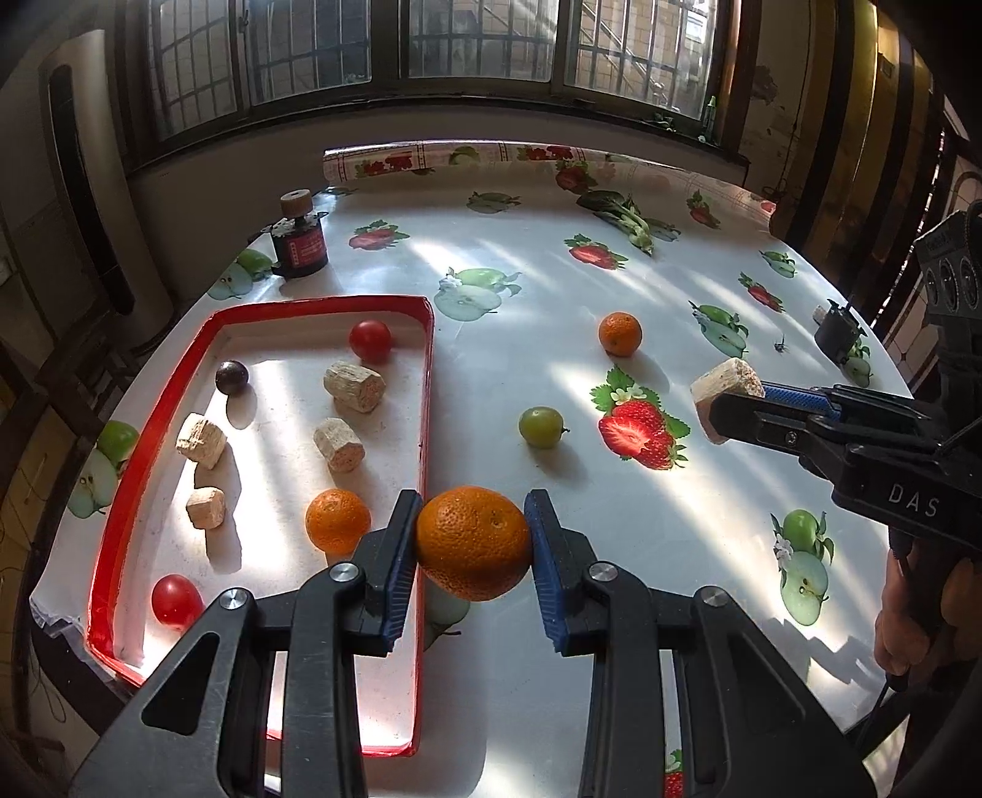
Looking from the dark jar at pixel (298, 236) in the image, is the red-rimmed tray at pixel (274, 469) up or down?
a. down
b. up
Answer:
a
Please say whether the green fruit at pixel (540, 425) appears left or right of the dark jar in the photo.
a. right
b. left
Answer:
a
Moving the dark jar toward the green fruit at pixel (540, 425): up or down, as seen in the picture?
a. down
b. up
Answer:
a
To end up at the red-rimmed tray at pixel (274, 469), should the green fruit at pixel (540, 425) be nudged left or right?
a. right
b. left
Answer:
b
